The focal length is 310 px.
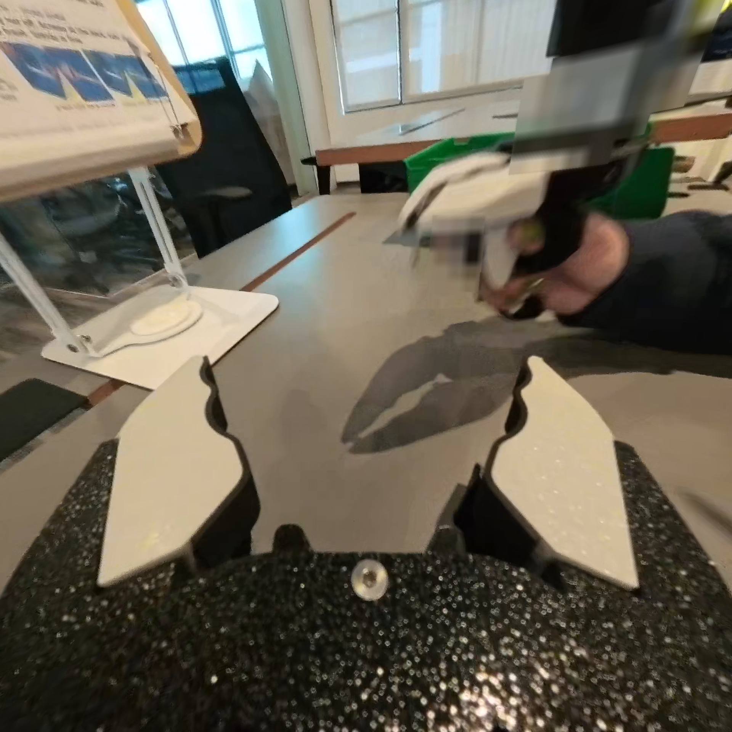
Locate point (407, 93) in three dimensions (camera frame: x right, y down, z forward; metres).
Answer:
(0.452, -2.979, 3.358)

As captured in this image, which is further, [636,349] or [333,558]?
[636,349]

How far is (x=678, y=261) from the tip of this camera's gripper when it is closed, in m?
0.218

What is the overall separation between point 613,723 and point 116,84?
45.6 centimetres

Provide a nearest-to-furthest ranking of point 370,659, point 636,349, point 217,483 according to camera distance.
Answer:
point 370,659
point 217,483
point 636,349

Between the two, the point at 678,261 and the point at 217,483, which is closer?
the point at 217,483

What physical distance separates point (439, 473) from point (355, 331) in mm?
165

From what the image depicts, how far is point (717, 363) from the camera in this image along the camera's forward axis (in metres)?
0.223

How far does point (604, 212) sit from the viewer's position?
0.345 meters

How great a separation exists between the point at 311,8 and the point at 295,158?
1.317 metres

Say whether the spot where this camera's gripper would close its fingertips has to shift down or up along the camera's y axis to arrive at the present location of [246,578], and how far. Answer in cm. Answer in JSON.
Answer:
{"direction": "down", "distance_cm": 4.3}

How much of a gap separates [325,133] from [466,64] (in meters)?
1.668

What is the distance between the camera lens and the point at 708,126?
47.5 centimetres

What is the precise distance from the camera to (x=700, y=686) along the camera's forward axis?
1.68 inches

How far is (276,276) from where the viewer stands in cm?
42.7

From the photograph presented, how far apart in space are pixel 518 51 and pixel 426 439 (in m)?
4.210

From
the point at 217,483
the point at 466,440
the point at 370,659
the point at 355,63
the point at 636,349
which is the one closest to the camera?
the point at 370,659

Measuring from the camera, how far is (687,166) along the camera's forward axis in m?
0.557

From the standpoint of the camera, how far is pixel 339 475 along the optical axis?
0.187m

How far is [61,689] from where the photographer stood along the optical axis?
42mm

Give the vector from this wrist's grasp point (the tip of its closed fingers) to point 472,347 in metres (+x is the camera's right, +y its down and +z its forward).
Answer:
(0.091, -0.007, 0.120)

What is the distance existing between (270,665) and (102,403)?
0.306m

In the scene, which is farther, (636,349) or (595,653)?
(636,349)

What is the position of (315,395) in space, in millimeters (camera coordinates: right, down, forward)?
(-39, 23, 241)

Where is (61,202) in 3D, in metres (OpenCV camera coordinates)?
(-2.296, -1.235, 2.316)

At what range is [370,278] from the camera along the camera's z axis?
390mm

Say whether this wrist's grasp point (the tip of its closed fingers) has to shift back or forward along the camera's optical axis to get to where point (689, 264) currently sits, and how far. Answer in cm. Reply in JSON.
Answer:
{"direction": "forward", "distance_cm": 5.5}
